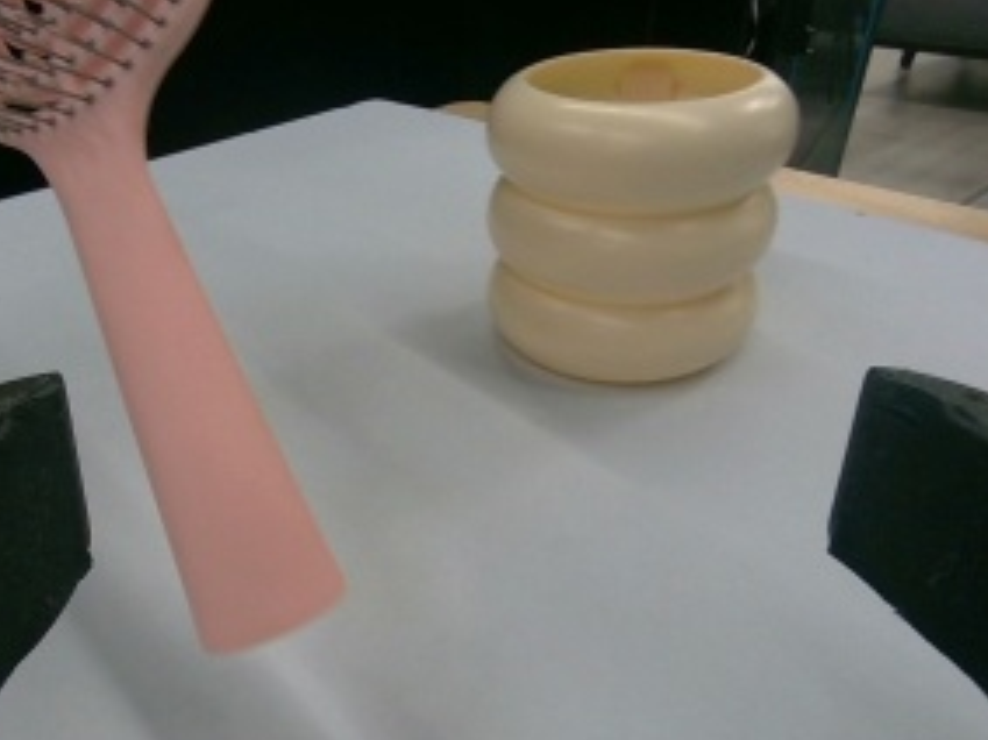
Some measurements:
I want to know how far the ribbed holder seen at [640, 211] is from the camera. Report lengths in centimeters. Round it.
24 cm.
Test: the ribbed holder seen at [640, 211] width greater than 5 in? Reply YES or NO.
NO.
